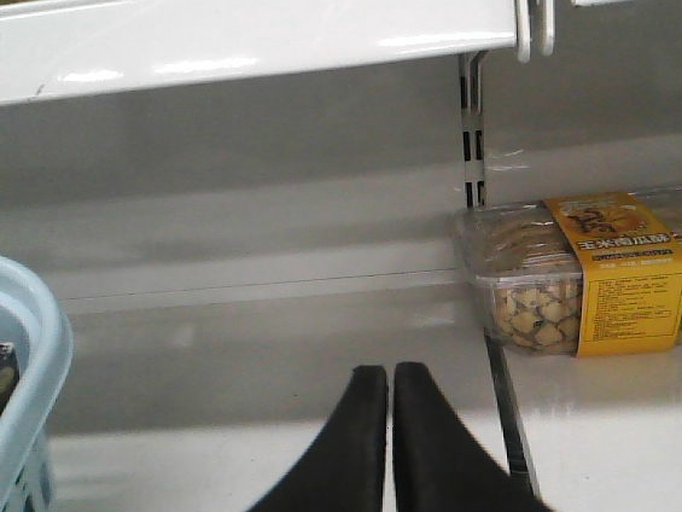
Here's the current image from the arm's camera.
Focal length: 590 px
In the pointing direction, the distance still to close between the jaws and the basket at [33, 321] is 13.1 centimetres.
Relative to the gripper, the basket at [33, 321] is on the left.
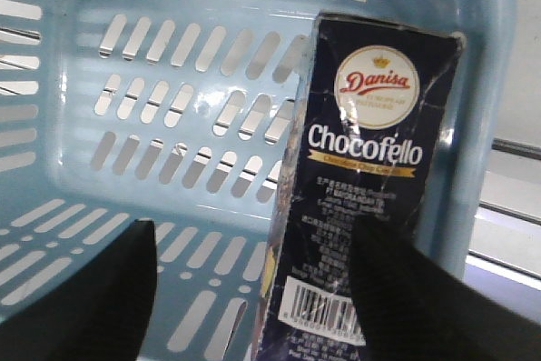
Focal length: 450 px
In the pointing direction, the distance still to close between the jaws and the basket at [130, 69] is 21.1 centimetres.
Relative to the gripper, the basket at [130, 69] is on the left.
